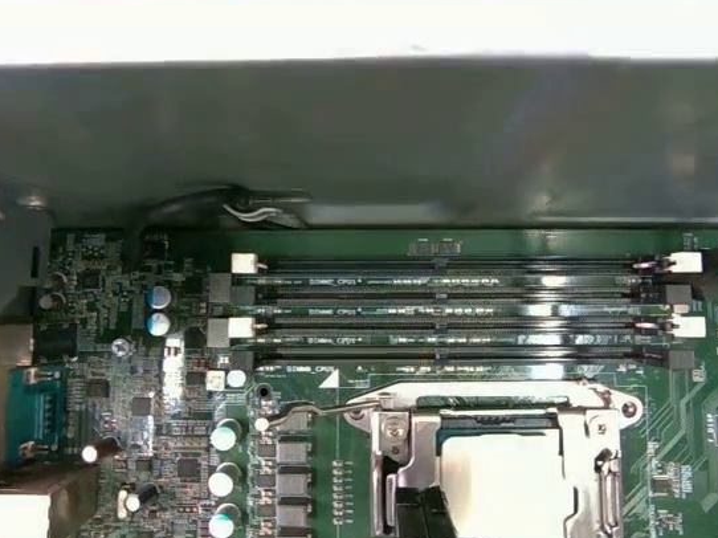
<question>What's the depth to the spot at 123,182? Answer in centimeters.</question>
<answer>Roughly 12.3 centimeters.</answer>
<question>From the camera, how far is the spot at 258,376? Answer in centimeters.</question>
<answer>The depth is 18.1 centimeters.</answer>
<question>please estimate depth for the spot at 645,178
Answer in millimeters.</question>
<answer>About 122 millimeters from the camera.</answer>
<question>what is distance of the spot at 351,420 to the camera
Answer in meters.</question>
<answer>The spot at 351,420 sits about 0.180 meters away.</answer>
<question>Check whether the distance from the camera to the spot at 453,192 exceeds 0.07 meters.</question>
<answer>Yes.</answer>
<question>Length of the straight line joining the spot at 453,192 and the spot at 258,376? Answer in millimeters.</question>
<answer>About 93 millimeters.</answer>
